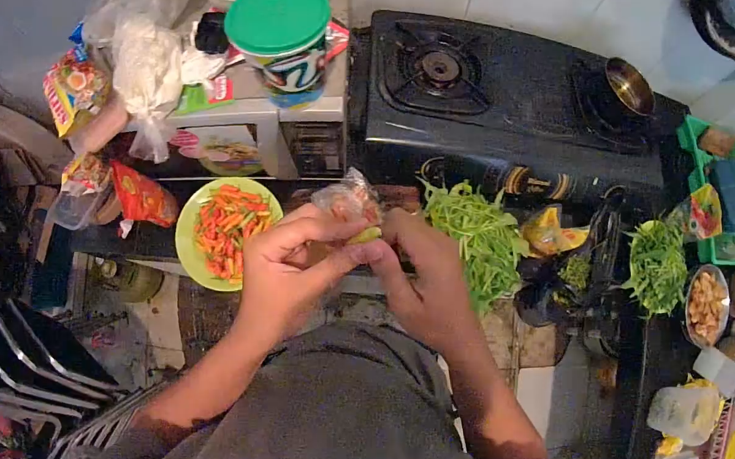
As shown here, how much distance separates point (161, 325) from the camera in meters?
1.430

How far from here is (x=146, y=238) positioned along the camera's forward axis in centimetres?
128.2

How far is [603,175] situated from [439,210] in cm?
39.4

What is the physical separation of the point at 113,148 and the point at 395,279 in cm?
72.6

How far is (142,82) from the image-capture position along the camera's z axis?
1.360 ft

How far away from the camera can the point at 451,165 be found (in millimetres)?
688

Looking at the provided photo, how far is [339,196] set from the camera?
2.291 feet

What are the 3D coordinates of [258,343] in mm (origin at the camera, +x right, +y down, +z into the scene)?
(-91, 96, 298)

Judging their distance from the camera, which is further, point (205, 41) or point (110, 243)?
point (110, 243)

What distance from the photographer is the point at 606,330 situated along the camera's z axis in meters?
1.230

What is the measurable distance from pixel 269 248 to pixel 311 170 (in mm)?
397

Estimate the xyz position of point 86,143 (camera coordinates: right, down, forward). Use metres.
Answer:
(-0.422, -0.137, 0.446)

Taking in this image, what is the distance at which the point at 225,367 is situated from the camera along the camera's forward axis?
0.312m

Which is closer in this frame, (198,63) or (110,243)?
(198,63)

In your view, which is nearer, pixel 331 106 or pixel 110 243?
pixel 331 106

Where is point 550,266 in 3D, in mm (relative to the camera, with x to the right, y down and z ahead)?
(383, 73, 722)

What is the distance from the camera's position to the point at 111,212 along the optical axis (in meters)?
0.721

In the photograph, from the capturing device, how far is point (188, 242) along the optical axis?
0.671m

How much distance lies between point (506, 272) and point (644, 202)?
17.38 inches

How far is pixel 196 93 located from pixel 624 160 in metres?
0.829

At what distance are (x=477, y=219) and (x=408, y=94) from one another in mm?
271
